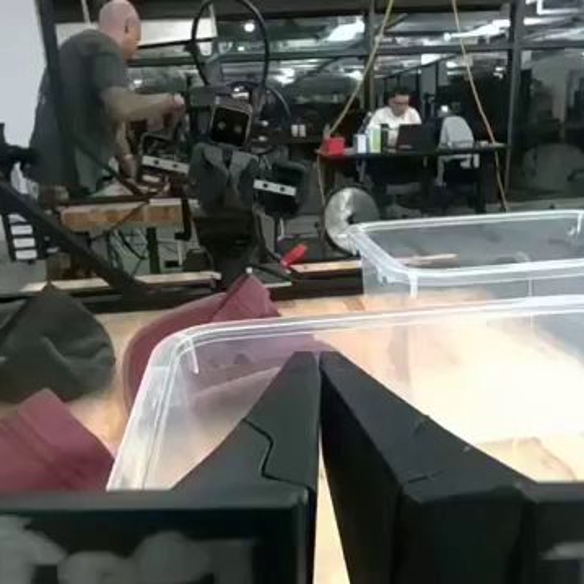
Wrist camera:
> Depth estimate for the dark grey hat at pixel 26,360, please.
19.1 in
> In order to align with the dark grey hat at pixel 26,360, should the arm translate left or right?
left
